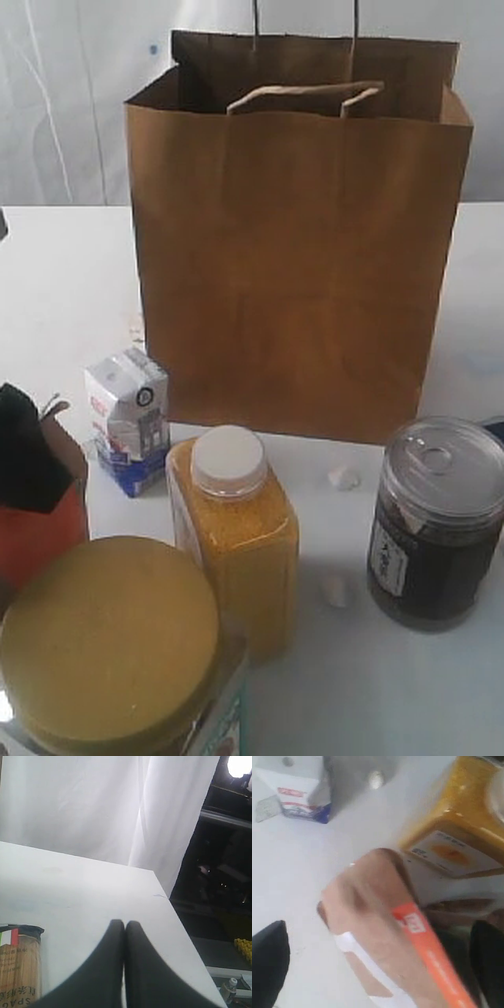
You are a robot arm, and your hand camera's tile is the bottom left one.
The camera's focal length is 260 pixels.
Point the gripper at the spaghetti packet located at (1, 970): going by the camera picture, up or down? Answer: Down.
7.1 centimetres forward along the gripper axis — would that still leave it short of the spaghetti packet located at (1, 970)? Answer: Yes.
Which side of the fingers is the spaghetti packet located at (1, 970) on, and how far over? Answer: Left 14.3 centimetres.
